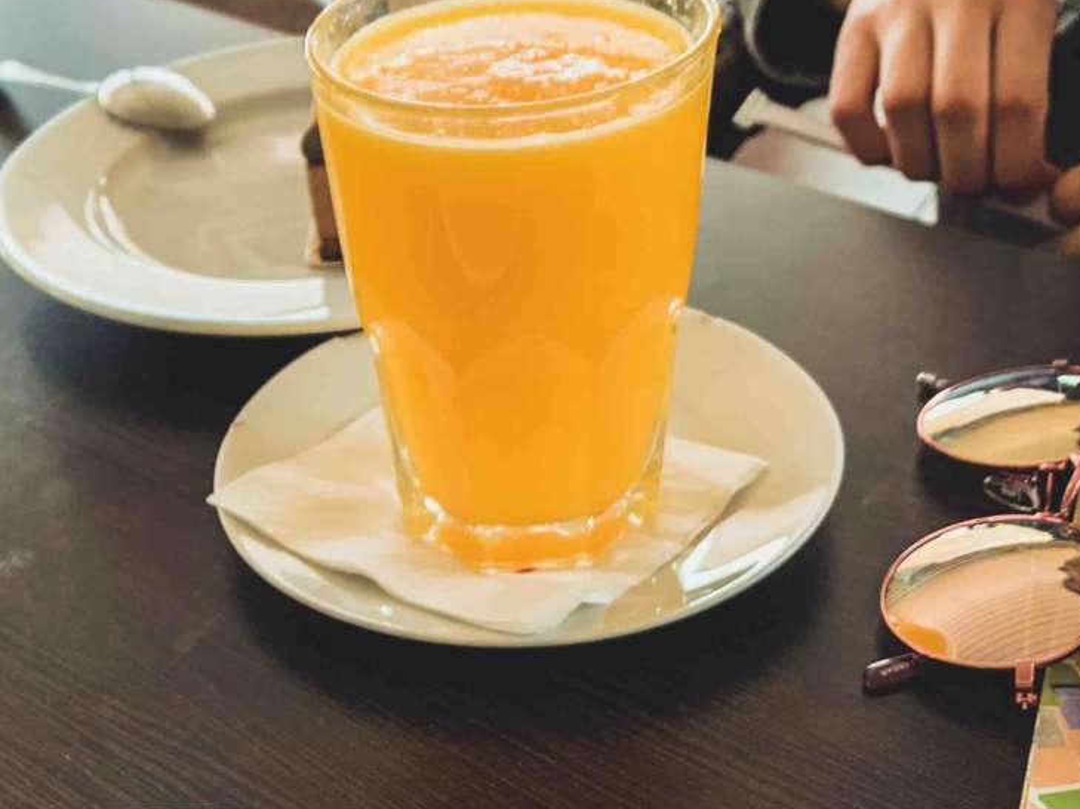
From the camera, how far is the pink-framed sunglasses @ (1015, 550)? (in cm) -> 46.1 centimeters
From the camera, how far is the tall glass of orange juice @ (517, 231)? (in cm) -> 45.6 centimeters
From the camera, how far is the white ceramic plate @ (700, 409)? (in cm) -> 52.4 centimeters
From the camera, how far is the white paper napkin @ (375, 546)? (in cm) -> 49.1 centimeters
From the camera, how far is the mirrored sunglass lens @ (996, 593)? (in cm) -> 45.6 centimeters
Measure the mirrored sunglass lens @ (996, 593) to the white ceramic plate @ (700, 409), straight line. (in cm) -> 9.8 centimeters
